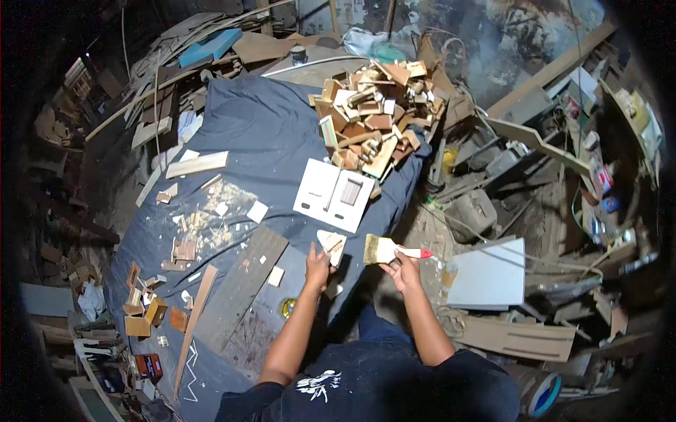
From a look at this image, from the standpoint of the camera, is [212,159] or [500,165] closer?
[212,159]

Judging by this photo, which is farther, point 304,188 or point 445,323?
point 445,323

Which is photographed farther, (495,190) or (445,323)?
(495,190)

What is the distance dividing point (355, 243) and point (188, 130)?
174.5 cm

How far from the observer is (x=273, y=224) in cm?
81.6

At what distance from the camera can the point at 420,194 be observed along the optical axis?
1587 mm

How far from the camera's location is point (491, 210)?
1.230 metres

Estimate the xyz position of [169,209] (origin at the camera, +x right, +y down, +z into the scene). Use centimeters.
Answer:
(-85.3, -3.4, 79.8)

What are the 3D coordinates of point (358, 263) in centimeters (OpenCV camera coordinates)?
(5.0, 16.9, 77.0)

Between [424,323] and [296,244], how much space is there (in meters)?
0.524

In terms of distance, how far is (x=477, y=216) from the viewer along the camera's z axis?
1.216m

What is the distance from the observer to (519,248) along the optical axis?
89.5cm

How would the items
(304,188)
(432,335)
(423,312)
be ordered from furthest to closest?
(304,188) > (423,312) > (432,335)

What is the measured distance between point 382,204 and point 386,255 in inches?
12.47

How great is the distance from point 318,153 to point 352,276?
53.9 centimetres

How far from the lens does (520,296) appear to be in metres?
0.798

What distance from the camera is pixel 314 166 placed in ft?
2.635

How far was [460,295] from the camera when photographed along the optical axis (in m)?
1.183

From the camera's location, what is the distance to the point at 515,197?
139.9 centimetres

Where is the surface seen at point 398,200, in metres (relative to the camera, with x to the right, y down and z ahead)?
(0.221, -0.064, 0.869)

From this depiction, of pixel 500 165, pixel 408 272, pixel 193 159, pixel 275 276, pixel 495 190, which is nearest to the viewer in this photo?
pixel 408 272

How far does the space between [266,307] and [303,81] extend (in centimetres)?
120.6

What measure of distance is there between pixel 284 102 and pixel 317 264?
91.2 centimetres
